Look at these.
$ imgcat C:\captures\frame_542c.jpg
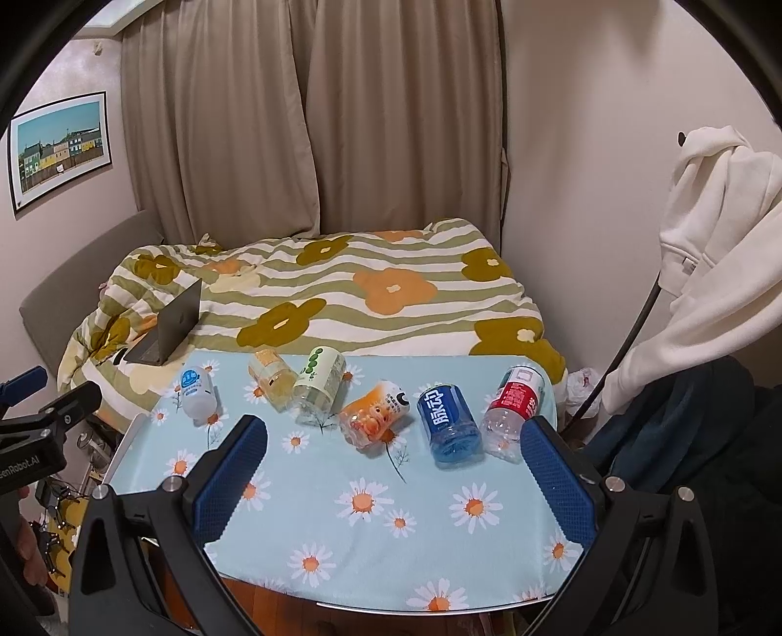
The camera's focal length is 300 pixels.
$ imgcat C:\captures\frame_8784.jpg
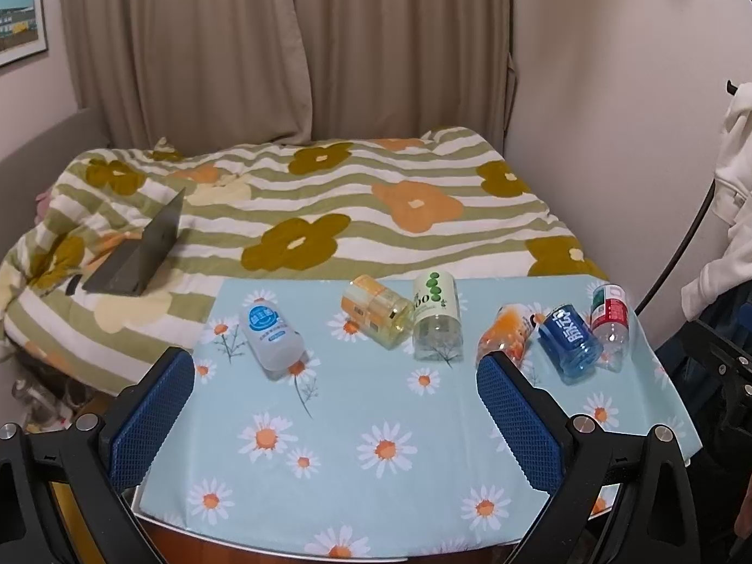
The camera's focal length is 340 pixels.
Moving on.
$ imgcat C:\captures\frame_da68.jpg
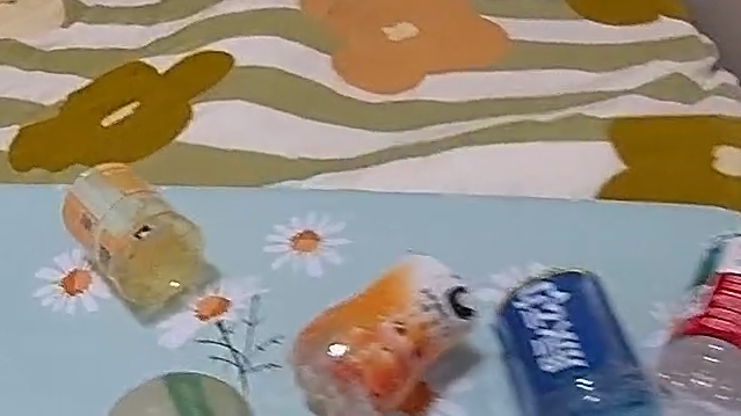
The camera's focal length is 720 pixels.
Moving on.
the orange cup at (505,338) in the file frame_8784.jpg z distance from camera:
13.9 inches
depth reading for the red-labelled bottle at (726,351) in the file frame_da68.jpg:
12.2 inches
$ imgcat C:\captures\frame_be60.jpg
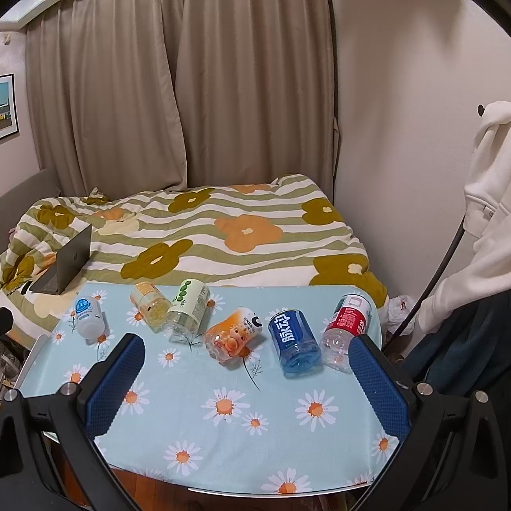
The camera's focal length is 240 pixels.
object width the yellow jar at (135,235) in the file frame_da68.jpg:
2.4 inches
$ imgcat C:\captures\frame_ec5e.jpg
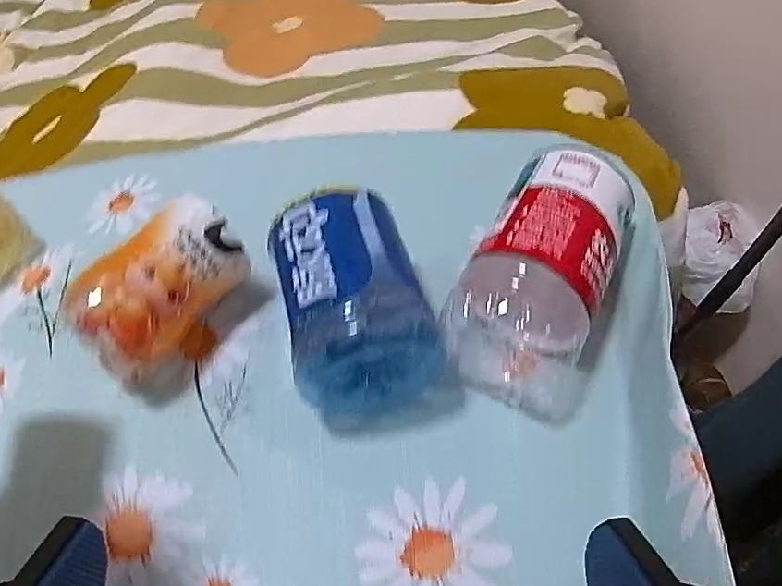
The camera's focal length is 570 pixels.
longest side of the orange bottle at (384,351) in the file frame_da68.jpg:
3.8 inches
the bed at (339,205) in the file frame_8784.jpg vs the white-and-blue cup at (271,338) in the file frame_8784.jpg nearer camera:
the white-and-blue cup
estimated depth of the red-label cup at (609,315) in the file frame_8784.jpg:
14.1 inches
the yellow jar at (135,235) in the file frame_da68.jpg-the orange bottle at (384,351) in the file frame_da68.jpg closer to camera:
the orange bottle
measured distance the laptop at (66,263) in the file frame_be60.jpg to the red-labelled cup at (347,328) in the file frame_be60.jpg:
39.3 inches
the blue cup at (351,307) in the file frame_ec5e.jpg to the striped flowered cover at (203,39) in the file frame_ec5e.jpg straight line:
28.7 inches
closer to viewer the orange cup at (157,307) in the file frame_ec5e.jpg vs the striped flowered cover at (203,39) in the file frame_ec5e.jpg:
the orange cup
